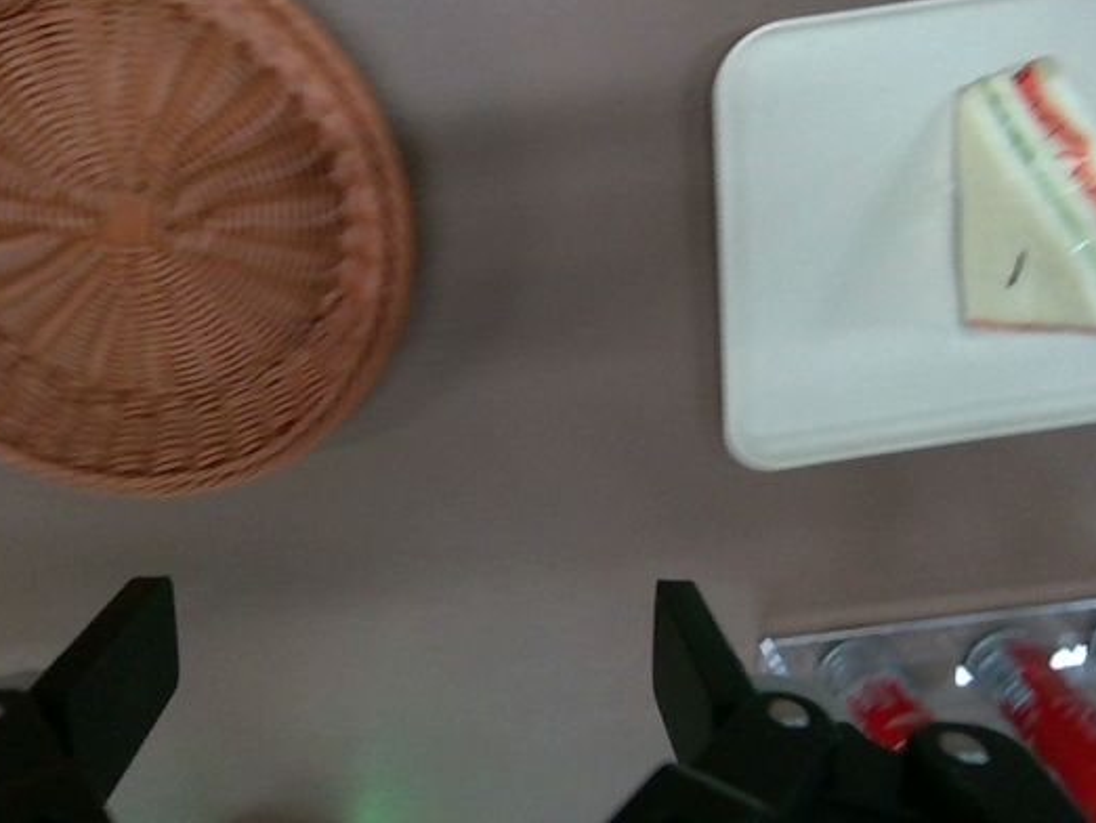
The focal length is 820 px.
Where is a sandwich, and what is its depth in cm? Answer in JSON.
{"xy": [1046, 204], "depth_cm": 39.7}
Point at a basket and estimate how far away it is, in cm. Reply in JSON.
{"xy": [110, 192], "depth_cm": 42.5}
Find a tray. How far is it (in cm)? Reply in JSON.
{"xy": [834, 236], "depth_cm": 46.2}
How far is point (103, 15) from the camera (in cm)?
39.0
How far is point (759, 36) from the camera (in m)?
0.42
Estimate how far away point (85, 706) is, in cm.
11.5
